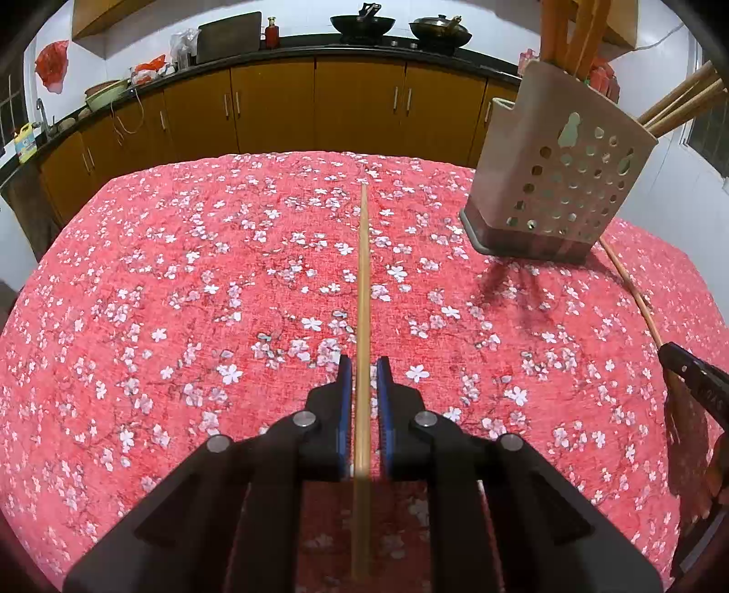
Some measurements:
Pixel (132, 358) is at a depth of 0.117 m.
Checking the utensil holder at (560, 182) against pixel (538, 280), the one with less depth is the utensil holder at (560, 182).
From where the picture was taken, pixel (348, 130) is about 1.099 m away.
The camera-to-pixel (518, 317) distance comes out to 0.156 m.
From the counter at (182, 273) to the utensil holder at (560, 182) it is 0.260 m.
